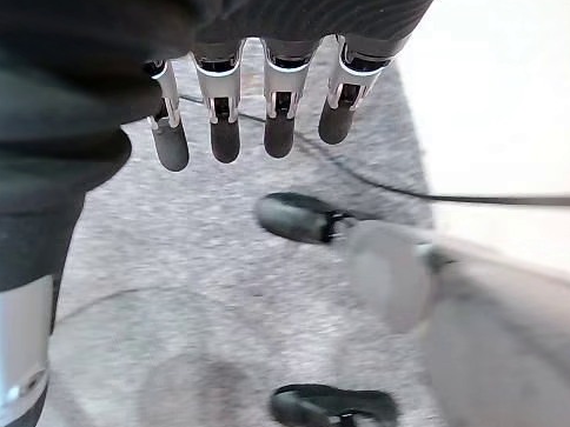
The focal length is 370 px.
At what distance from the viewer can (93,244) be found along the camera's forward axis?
1.826 feet

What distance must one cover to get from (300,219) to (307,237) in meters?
0.030

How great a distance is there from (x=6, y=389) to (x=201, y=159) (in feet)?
1.725

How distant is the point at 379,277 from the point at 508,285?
12.1cm

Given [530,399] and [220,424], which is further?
[220,424]

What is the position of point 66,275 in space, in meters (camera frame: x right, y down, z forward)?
(-0.348, 0.099, 0.555)

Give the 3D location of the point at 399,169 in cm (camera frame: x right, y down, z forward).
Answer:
(17.0, -6.4, 58.1)

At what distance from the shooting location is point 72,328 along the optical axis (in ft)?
1.856

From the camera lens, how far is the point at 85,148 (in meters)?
0.052

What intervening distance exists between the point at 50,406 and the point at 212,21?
2.393ft

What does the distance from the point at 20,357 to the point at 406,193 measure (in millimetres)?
576

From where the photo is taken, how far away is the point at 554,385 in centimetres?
12.3

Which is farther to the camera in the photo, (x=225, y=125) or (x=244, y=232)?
(x=244, y=232)

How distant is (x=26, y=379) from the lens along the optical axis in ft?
0.185

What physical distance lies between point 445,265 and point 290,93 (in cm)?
12.6

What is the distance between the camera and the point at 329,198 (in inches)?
22.77

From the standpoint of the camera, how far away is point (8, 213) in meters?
0.045

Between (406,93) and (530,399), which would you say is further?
(406,93)

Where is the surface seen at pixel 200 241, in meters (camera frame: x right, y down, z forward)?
(-0.132, 0.044, 0.569)

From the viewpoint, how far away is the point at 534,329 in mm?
140

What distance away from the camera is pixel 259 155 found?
57.0cm
